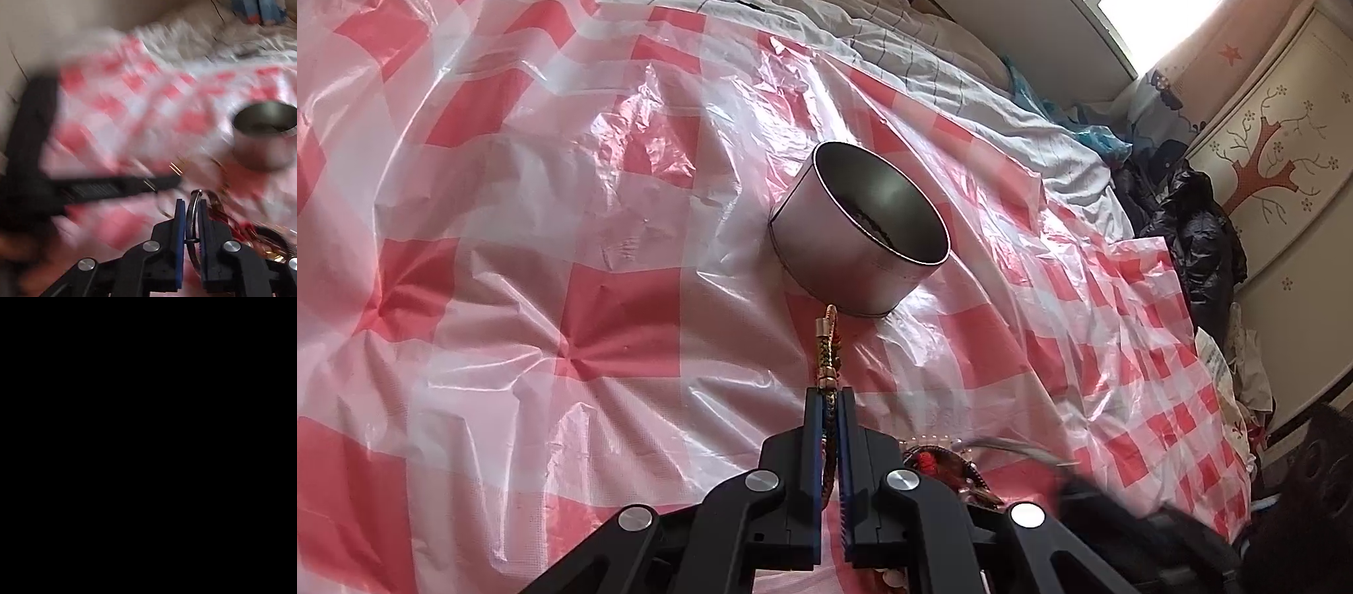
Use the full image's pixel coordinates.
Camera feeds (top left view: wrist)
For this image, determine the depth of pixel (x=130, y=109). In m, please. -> 0.455
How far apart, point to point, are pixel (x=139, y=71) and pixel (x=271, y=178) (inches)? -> 17.2
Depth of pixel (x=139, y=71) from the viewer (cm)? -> 52.8
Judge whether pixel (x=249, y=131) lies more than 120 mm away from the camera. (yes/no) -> yes
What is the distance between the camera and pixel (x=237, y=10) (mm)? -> 745
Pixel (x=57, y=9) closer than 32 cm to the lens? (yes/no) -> no
